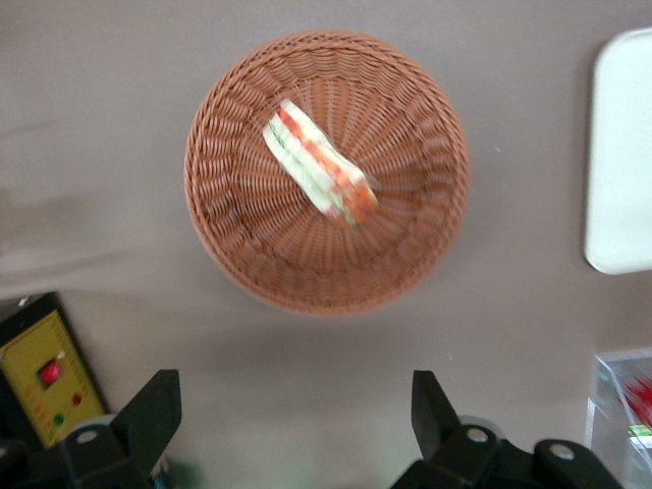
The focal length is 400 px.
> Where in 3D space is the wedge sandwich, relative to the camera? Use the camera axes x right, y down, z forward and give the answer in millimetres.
(-9, -76, 353)
